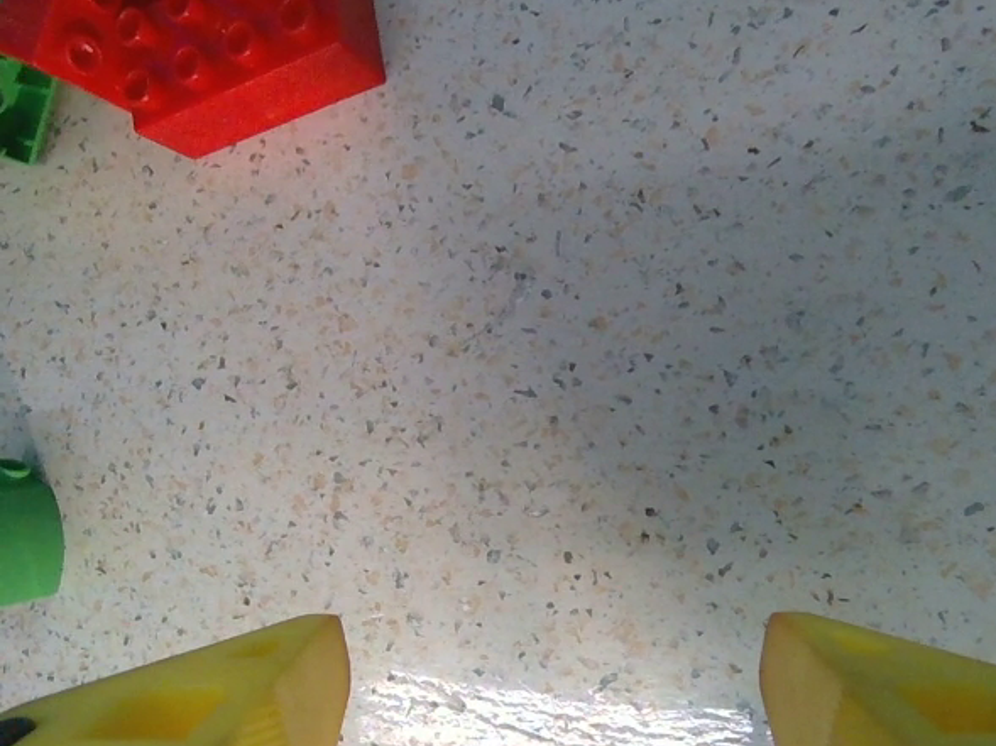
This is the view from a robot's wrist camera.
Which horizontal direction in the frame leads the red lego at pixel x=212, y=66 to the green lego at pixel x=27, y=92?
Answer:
left
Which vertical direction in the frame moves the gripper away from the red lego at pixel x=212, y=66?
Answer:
down
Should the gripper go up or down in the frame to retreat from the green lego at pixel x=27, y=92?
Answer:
down
